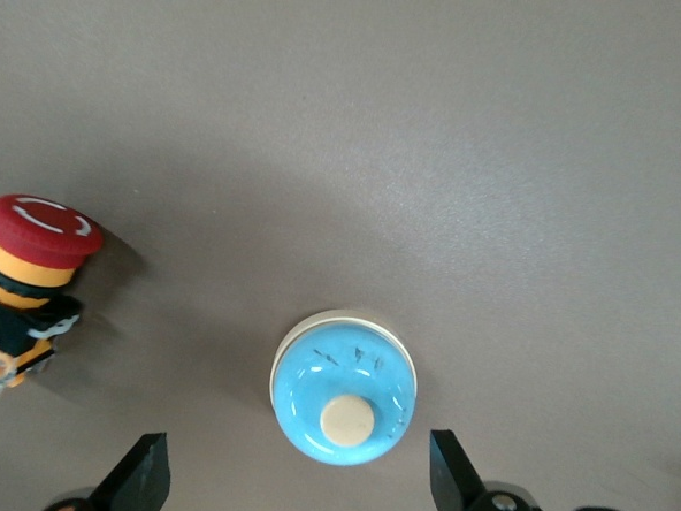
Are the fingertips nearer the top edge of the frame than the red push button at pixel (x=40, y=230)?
No.
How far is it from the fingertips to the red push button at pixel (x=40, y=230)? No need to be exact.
Around 12 centimeters, I'd say.
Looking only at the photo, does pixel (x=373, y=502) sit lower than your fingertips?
Yes.
